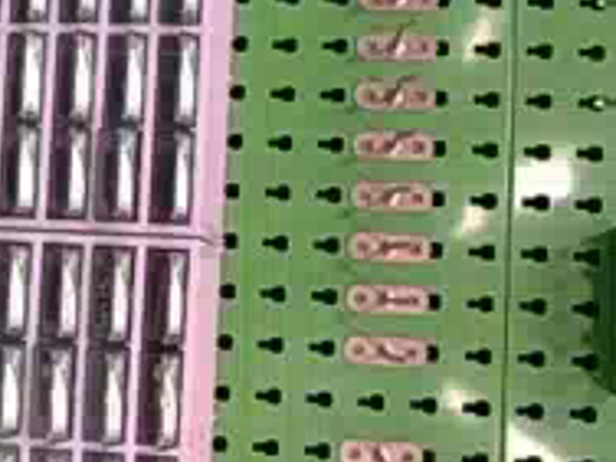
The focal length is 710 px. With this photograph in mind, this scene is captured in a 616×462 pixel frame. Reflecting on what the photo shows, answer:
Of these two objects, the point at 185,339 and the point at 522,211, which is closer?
the point at 185,339

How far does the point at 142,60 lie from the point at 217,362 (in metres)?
0.297

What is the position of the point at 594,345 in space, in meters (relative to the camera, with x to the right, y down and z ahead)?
(0.267, 0.108, 0.688)

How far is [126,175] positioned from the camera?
536mm

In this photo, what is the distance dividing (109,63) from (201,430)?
12.54 inches

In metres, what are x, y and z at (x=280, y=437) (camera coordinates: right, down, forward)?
(-0.028, 0.199, 0.679)

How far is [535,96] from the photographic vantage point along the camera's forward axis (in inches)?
27.91

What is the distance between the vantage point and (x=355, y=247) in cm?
69.2

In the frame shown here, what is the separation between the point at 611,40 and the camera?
2.330ft

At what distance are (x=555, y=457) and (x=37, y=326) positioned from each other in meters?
0.482

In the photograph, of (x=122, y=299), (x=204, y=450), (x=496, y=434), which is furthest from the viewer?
(x=496, y=434)

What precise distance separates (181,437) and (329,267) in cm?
22.9

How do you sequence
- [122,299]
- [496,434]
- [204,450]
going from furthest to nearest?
[496,434], [204,450], [122,299]

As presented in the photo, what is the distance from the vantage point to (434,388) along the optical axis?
2.243 feet

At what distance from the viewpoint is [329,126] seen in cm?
70.2

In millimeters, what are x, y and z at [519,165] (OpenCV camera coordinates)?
(200, -63, 700)

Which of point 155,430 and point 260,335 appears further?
point 260,335

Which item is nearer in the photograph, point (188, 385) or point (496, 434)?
point (188, 385)

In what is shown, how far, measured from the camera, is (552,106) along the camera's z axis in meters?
0.707

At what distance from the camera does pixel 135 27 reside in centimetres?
55.4

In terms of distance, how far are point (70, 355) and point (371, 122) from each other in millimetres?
360

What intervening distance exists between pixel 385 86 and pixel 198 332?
0.305 meters

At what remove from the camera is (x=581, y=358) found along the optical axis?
2.274 ft
